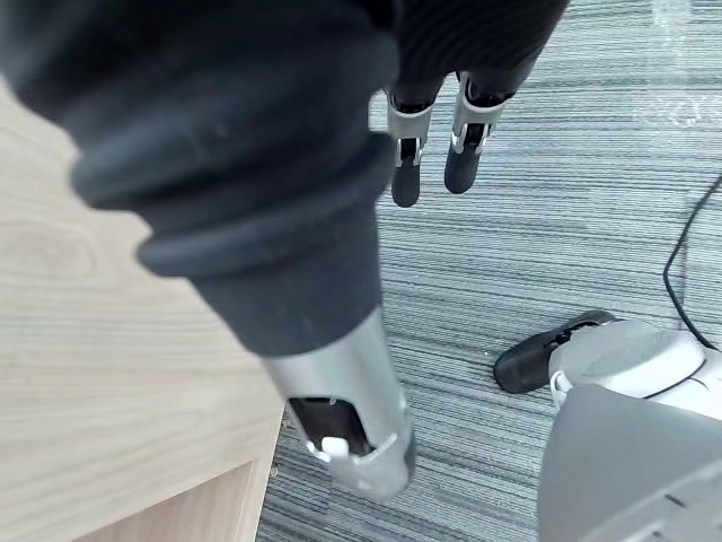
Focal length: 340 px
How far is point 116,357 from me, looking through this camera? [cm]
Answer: Point 116,357 is at a depth of 29.7 centimetres.
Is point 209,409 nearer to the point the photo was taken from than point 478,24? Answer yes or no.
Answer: No
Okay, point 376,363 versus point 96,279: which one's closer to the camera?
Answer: Depth-wise, of point 376,363 and point 96,279, the nearer is point 376,363.
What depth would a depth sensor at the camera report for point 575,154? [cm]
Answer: Point 575,154 appears at a camera distance of 57.2 centimetres.
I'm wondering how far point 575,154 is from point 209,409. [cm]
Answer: Taking depth into account, point 209,409 and point 575,154 are 68.0 centimetres apart.
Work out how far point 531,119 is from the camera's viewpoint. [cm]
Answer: Point 531,119 has a depth from the camera of 60.1 centimetres.
